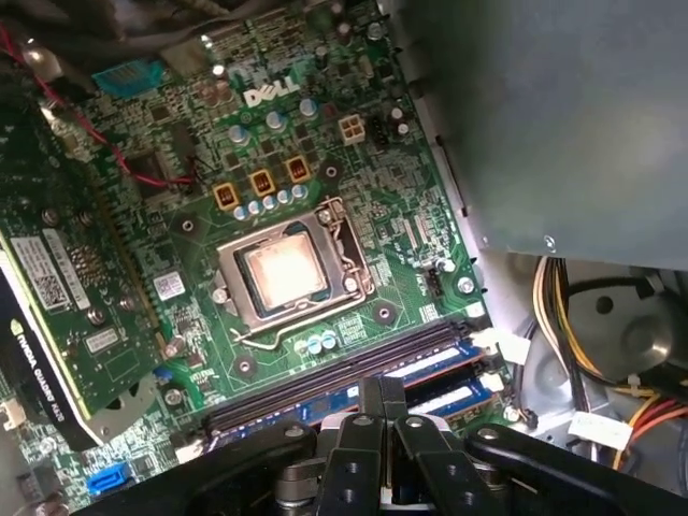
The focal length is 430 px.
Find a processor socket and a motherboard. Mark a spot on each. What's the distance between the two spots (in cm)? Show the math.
Processor socket: pixel (295, 273), depth ~ 20.7 cm
Motherboard: pixel (261, 235), depth ~ 20.6 cm
Gap in the image plane ~ 2.4 cm
Depth gap = 20.7 - 20.6 = 0.1 cm
Straight-line distance = sqrt(gap in the image plane**2 + depth gap**2) = sqrt(2.4**2 + 0.1**2) = 2.4 cm
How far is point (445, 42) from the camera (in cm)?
17.1
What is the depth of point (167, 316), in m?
0.210
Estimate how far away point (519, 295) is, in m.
0.226
